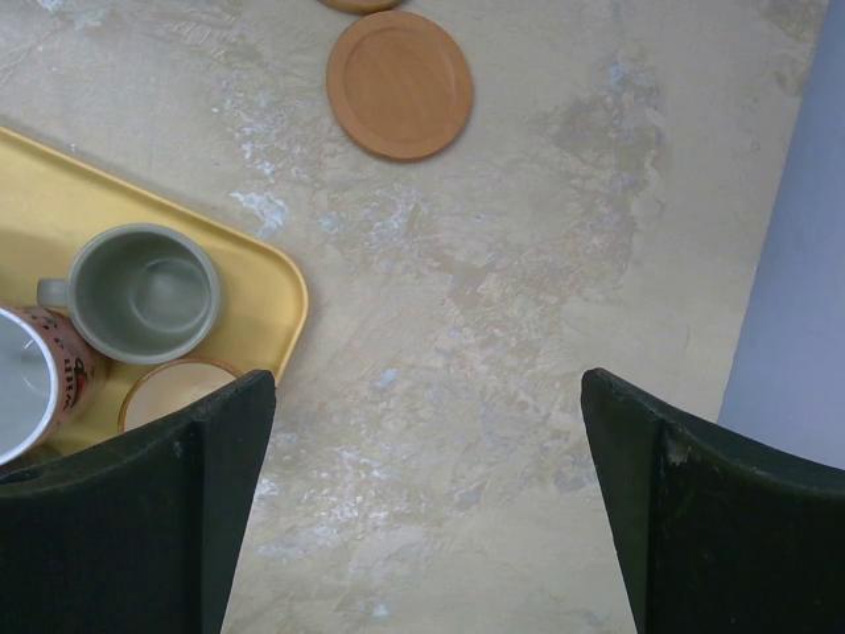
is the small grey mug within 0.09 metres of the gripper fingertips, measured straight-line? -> no
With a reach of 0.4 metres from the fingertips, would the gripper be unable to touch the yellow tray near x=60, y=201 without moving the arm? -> no
